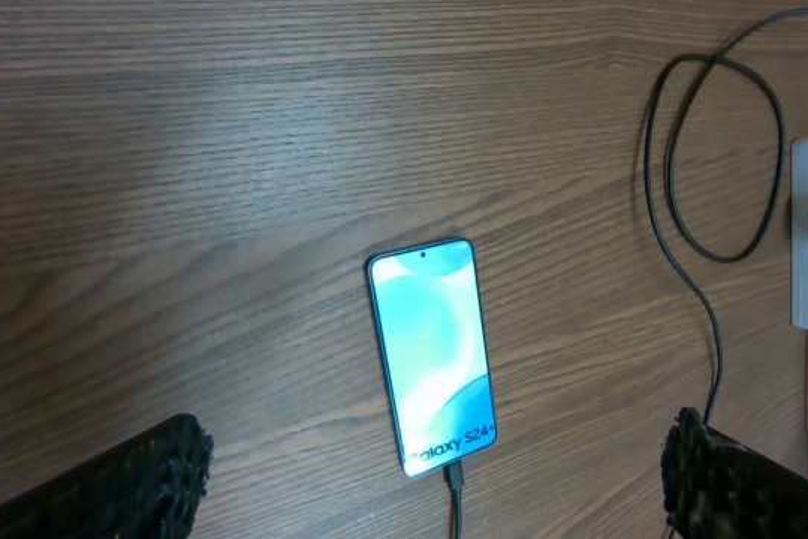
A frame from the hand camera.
Teleop here, how wide is the phone so I can set the jaws?
Answer: 0.074 meters
Estimate the distance from the camera to the phone.
Answer: 0.317 meters
